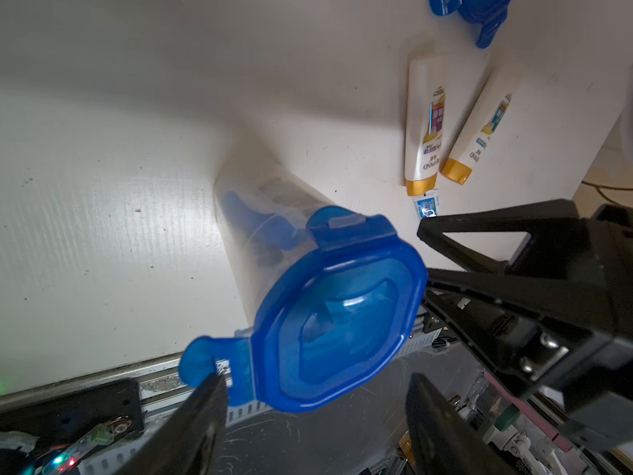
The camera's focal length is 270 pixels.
<question>Depth of the surface at x=342, y=365 from the viewer?</question>
<answer>108 mm</answer>
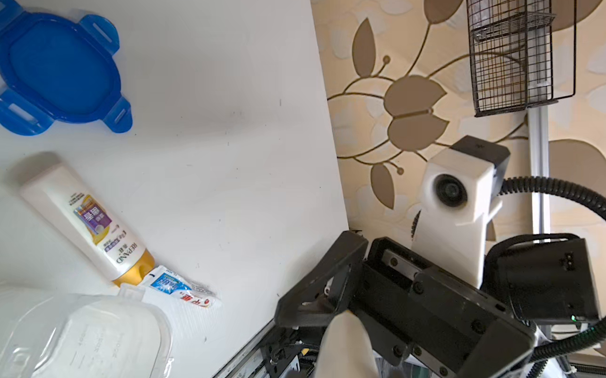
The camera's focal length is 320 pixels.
<question>Depth of the surface at x=166, y=231 from the viewer?</question>
<answer>382 mm</answer>
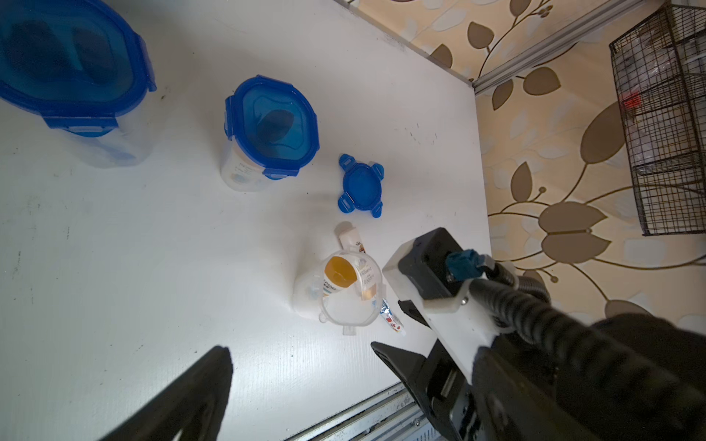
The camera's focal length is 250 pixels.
<question>Depth of the surface at x=249, y=179 from the viewer?</question>
<answer>288 mm</answer>
